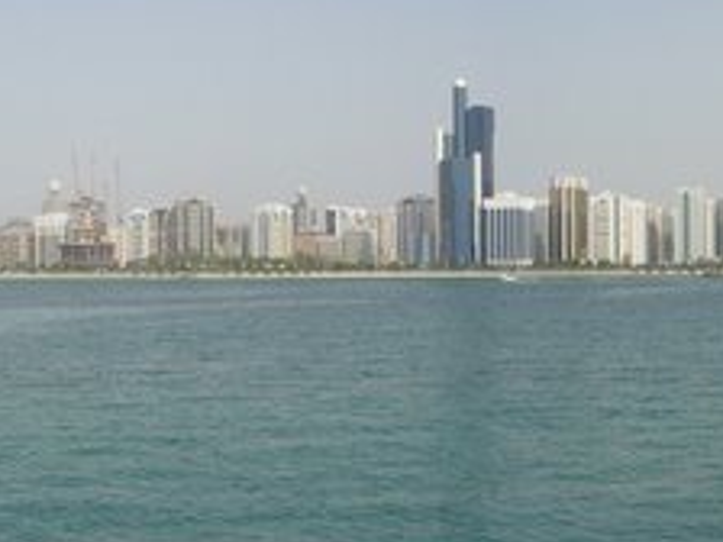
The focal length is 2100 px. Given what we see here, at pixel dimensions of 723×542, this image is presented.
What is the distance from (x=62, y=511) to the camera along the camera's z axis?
3045cm

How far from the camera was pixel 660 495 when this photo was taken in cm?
3076

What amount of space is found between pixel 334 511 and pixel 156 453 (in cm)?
883

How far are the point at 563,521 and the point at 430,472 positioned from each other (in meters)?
6.65

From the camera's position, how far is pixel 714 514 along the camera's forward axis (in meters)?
28.5

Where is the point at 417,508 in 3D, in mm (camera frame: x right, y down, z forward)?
(834, 3414, 30365)

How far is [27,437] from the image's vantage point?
4252cm

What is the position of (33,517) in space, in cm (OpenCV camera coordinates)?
(-456, 346, 2994)

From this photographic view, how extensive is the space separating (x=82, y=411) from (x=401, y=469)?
14978 mm

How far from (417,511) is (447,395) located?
2303 centimetres

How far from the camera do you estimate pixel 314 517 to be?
2954 centimetres

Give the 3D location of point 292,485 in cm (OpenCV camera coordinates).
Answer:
(-107, 339, 3349)

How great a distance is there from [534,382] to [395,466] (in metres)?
22.2

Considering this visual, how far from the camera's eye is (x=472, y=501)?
3090 centimetres

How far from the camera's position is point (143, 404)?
165 ft

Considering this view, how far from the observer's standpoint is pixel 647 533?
26953 millimetres

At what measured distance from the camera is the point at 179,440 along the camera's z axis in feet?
134

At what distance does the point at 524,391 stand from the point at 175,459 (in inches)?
709
